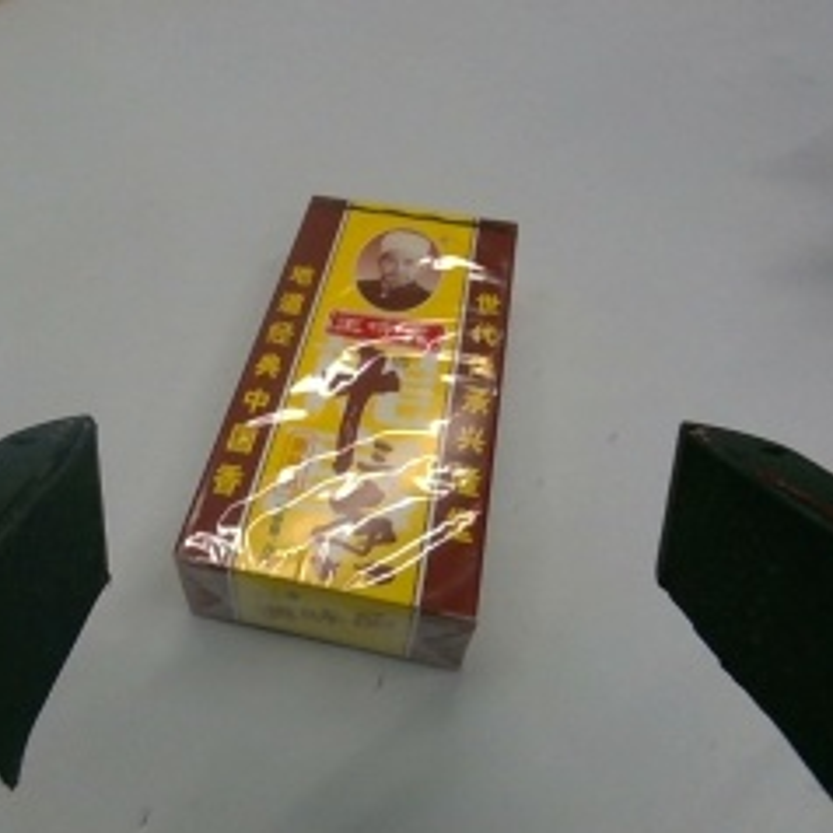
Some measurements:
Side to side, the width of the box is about 58 millimetres.
